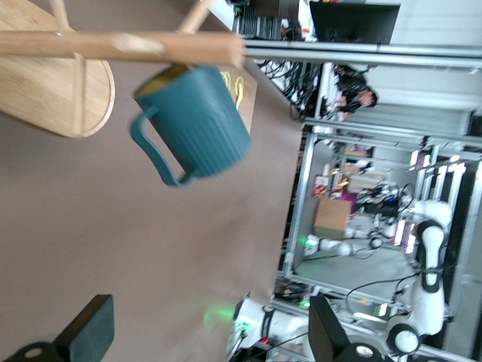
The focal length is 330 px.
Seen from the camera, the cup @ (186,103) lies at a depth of 27.3 centimetres.
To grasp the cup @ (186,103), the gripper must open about 9.3 centimetres.
